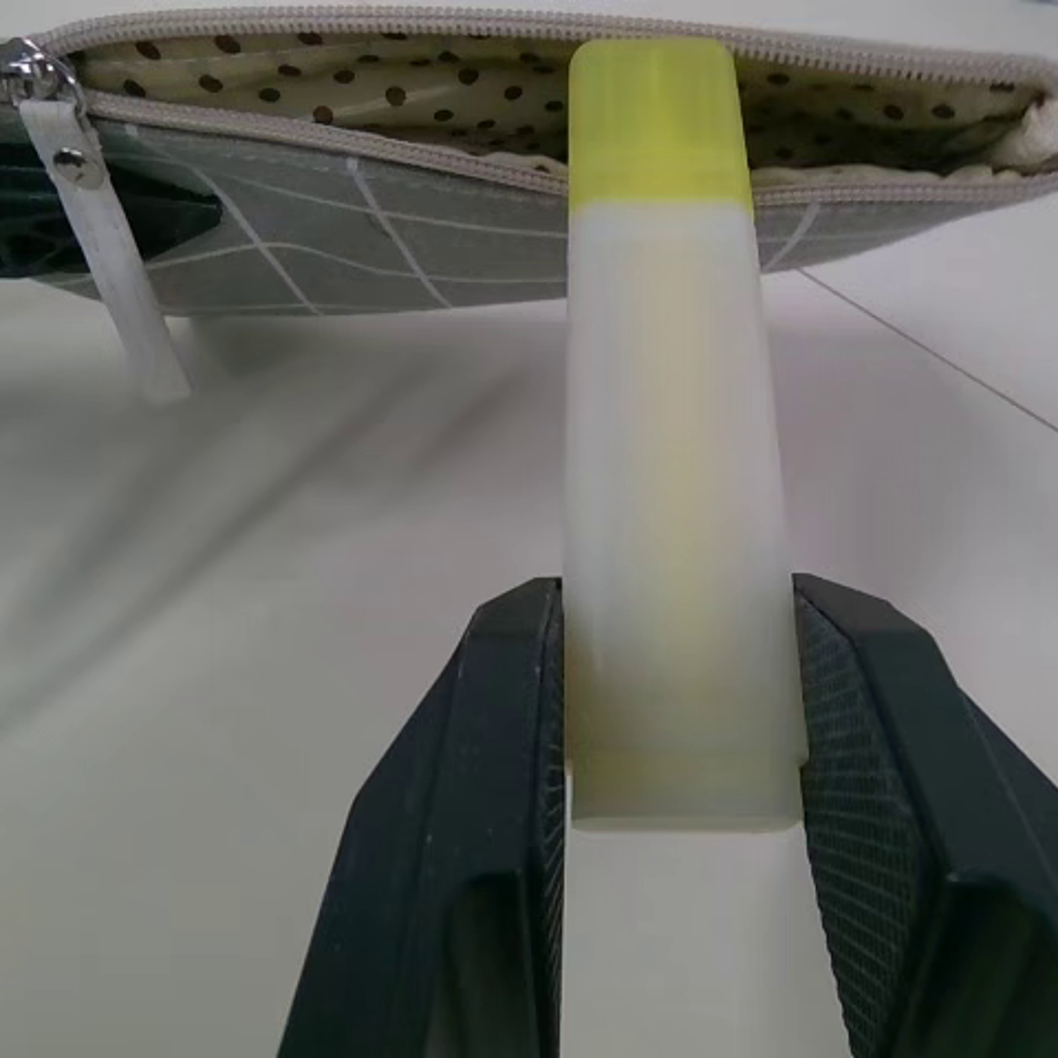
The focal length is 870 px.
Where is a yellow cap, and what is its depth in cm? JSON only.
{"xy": [655, 124], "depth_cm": 11.2}
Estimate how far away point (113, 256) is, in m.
0.153
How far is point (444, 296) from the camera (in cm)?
18.8
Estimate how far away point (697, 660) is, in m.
0.087
